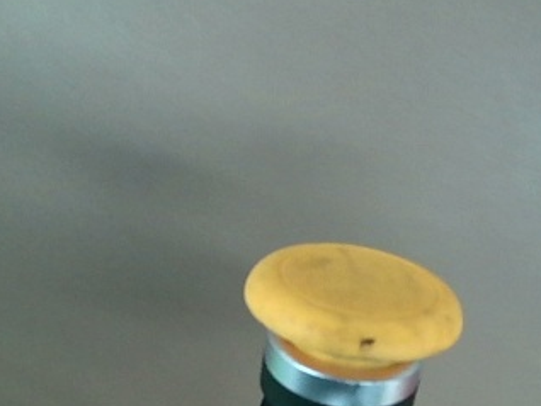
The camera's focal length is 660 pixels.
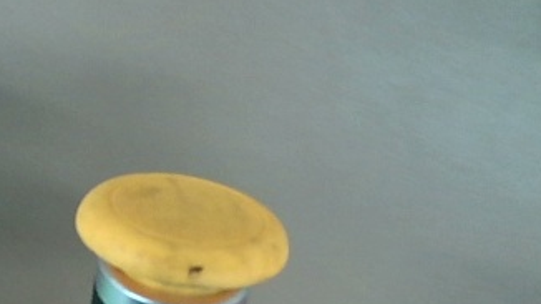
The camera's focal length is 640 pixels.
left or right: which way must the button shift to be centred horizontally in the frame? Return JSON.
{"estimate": "right"}
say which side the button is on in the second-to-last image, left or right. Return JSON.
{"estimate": "right"}
